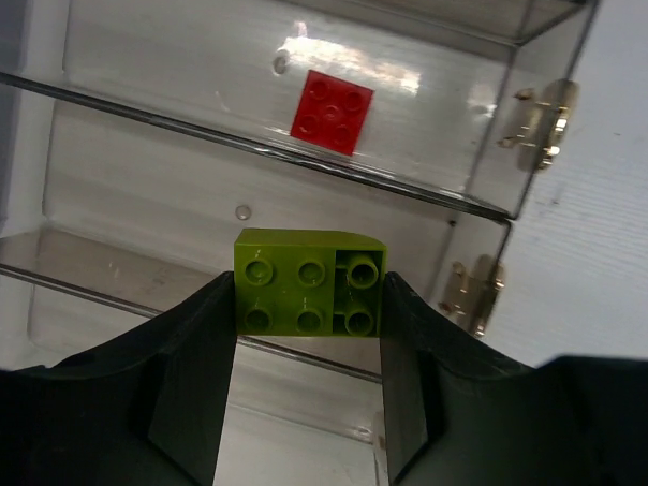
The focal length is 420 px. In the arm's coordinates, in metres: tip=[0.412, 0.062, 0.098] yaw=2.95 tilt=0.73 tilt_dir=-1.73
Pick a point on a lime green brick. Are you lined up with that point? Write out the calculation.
Lime green brick: at (306, 282)
Where the gripper would land if it went straight down: (304, 282)
Error right in the picture ≈ 0.002 m
Error up in the picture ≈ 0.005 m
Picture right, in the arm's axes = (cos(yaw), sin(yaw)) = (cos(2.95), sin(2.95)) = (-0.982, 0.190)
Picture up, in the arm's axes = (-sin(yaw), cos(yaw)) = (-0.190, -0.982)
Move = error right × picture right + error up × picture up = 0.002 × (-0.982, 0.190) + 0.005 × (-0.190, -0.982) = (-0.003, -0.005) m
Target = tip + move = (0.412, 0.062) + (-0.003, -0.005) = (0.409, 0.057) m
Distance to move = √((-0.003)² + (-0.005)²) = 0.006 m
Lined up (within 0.02 m)? 0.006 < 0.02, so yes
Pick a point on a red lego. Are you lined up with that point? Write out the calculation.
Red lego: at (335, 105)
Where the gripper would land if it went straight down: (304, 282)
Error right in the picture ≈ 0.010 m
Error up in the picture ≈ 0.068 m
Picture right, in the arm's axes = (cos(yaw), sin(yaw)) = (cos(2.95), sin(2.95)) = (-0.982, 0.190)
Picture up, in the arm's axes = (-sin(yaw), cos(yaw)) = (-0.190, -0.982)
Move = error right × picture right + error up × picture up = 0.010 × (-0.982, 0.190) + 0.068 × (-0.190, -0.982) = (-0.023, -0.065) m
Target = tip + move = (0.412, 0.062) + (-0.023, -0.065) = (0.389, -0.003) m
Distance to move = √((-0.023)² + (-0.065)²) = 0.069 m
Lined up (within 0.02 m)? 0.069 ≥ 0.02, so no
